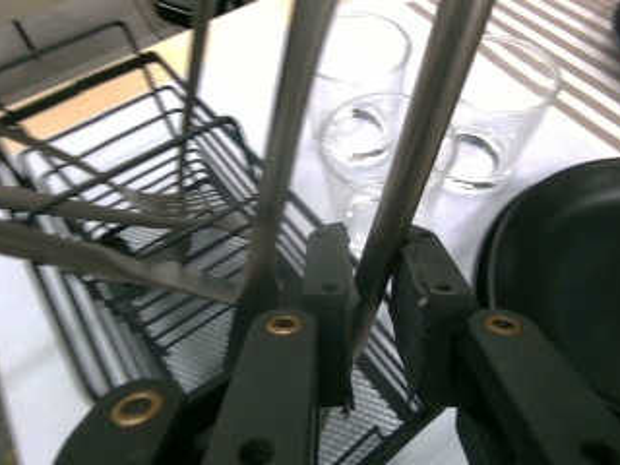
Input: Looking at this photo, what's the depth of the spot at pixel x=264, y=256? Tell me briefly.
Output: The spot at pixel x=264, y=256 sits about 0.160 metres away.
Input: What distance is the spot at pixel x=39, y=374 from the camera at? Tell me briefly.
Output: Roughly 0.257 metres.
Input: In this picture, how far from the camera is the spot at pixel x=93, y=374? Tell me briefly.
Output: It's about 0.252 metres away.
